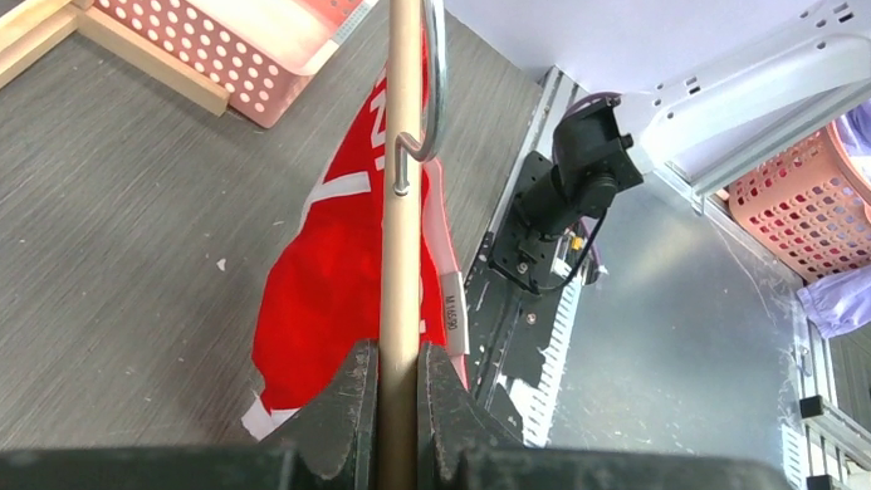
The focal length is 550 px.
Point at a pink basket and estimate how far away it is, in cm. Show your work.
Location: (810, 209)
Opposite edges: (777, 255), (865, 183)
Span in pixels = √((865 - 777)² + (255 - 183)²) = 114 px
Real span ≈ 15.7 cm
Depth = focal length · real span / span in pixels = 550 · 15.7 / 114 = 75.7 cm
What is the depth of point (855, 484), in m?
0.691
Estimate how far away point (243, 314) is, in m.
0.416
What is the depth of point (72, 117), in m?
0.417
